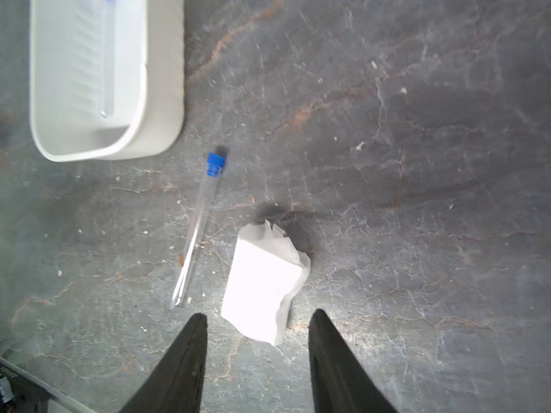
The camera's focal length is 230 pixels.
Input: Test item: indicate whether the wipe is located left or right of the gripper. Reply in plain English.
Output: Compared with the jaws, the wipe is off to the right.
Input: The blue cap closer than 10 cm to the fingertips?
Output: No
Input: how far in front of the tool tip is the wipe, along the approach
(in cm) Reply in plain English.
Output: Along the gripper's pointing direction, the wipe lies ahead of the fingertips by 6.9 cm.
